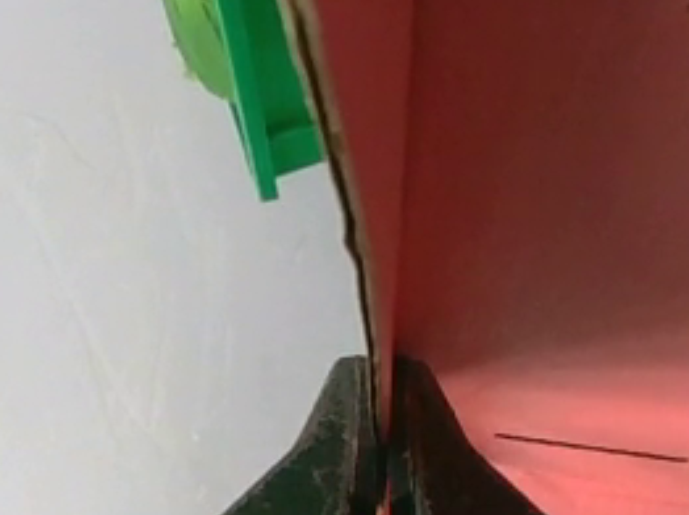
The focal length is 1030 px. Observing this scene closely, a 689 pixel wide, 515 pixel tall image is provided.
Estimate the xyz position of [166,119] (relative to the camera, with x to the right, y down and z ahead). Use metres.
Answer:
(-0.131, -0.103, 0.772)

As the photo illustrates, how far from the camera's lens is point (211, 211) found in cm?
76.5

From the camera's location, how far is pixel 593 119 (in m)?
0.103

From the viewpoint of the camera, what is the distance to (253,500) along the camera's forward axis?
0.095m

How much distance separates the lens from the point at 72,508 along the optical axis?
0.734 meters

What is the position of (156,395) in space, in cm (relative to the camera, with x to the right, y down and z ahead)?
(-13.4, 9.9, 74.8)

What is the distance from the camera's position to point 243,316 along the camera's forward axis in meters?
0.757

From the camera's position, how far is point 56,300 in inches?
29.69

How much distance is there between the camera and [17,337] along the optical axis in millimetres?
749

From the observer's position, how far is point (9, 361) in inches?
29.39

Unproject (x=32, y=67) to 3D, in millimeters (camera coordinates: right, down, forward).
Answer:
(-230, -141, 773)

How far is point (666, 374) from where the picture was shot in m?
0.158
